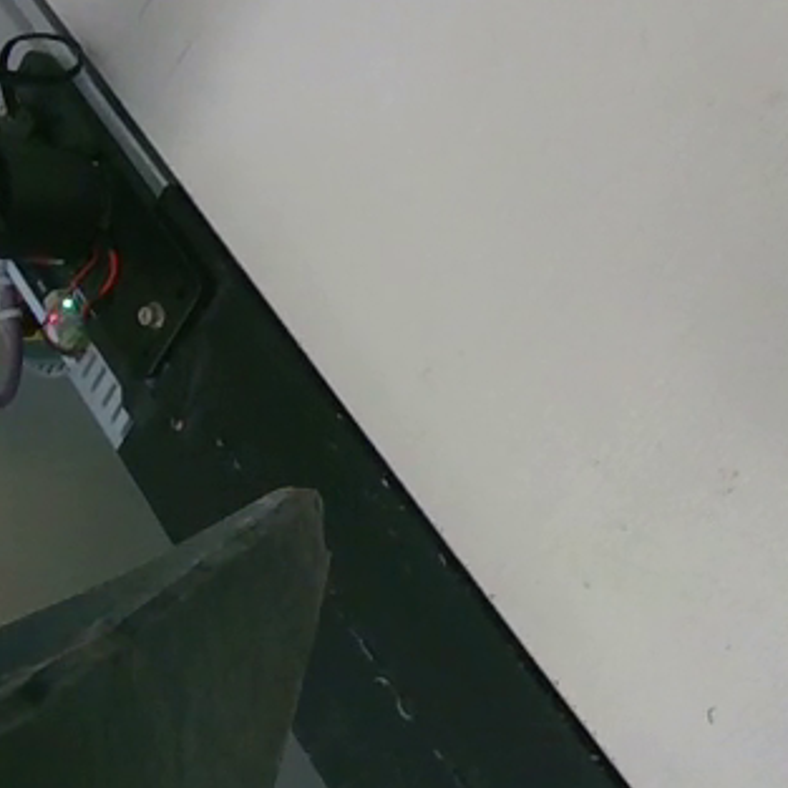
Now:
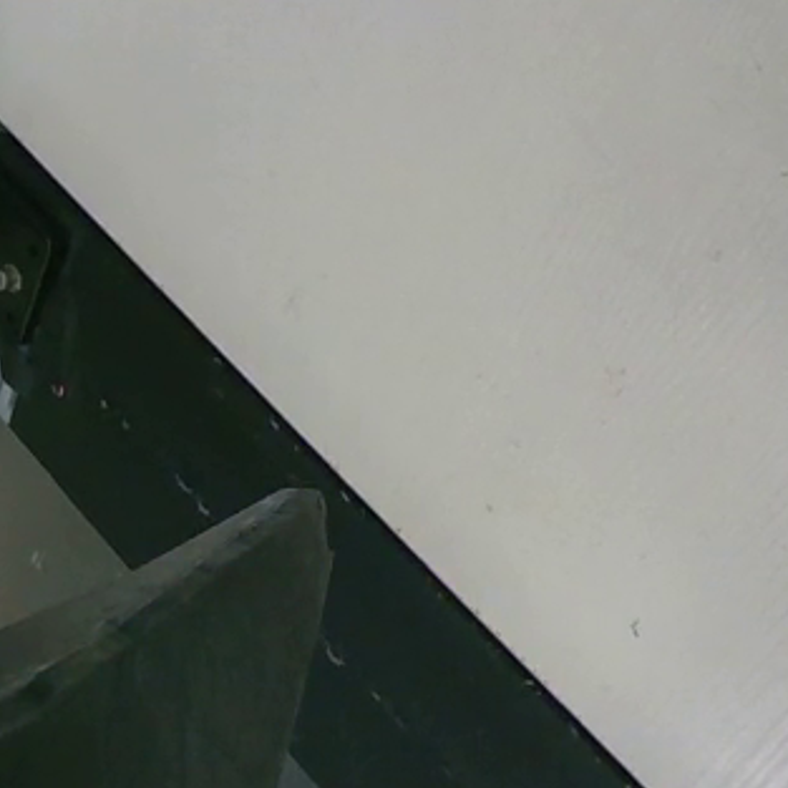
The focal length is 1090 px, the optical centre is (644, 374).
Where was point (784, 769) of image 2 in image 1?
out of view
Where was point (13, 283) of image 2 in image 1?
[156, 320]
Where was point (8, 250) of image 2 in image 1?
[157, 290]
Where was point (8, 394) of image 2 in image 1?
[124, 421]
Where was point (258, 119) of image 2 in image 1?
[425, 206]
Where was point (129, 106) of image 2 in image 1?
[303, 179]
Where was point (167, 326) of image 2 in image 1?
[298, 378]
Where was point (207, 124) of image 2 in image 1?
[375, 204]
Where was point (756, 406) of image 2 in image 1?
out of view
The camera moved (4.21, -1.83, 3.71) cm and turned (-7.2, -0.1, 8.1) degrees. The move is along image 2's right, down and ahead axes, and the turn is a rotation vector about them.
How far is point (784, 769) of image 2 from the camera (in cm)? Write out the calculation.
In image 1: out of view, so can't triangulate
Estimated depth ≈ 36.1 cm
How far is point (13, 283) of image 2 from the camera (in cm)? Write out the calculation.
In image 1: (156, 320)
Lens distortion: small
With the camera's turn undone = (156, 320) rotated by (7.2, 0.1, -8.1) degrees = (141, 252)
Shift in x = 141 − 13 = 128 px
Pixels from centre = 141 − 644 = -503 px
Depth = (focal length × move right − pixels from centre × move ahead) / shift = (1090 × 4.21 − (-503) × 3.71) / 128 = (4588.9 − (-1866.13)) / 128 = 6455.03 / 128 = 50.4 cm
